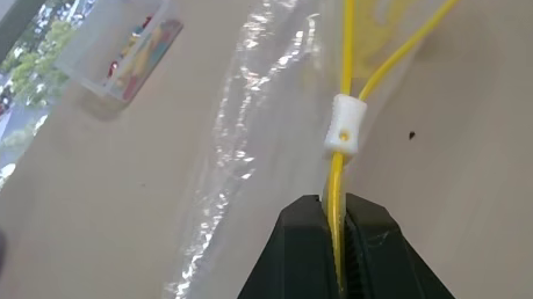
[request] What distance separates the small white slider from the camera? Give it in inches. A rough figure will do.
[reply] 4
